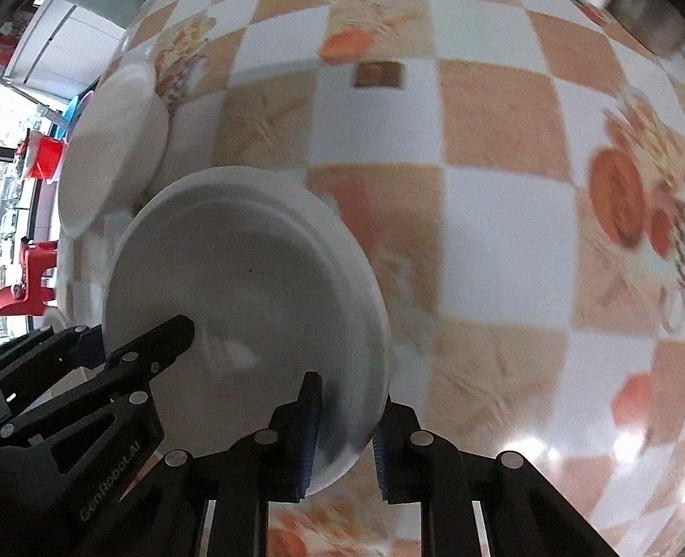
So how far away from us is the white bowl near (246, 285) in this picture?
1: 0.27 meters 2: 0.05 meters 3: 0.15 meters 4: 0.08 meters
3
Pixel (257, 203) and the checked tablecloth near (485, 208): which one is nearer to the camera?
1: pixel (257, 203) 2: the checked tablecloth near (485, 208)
1
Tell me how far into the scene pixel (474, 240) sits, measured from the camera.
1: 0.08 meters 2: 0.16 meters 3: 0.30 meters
2
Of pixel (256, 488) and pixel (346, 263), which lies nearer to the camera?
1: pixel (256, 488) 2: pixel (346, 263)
1
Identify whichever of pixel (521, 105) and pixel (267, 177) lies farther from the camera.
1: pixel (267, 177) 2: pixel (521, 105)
2
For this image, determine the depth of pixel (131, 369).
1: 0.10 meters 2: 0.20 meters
1
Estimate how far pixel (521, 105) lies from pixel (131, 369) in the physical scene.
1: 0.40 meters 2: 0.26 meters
2
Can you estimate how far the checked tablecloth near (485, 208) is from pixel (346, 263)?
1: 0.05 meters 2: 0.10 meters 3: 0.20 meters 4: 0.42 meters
2
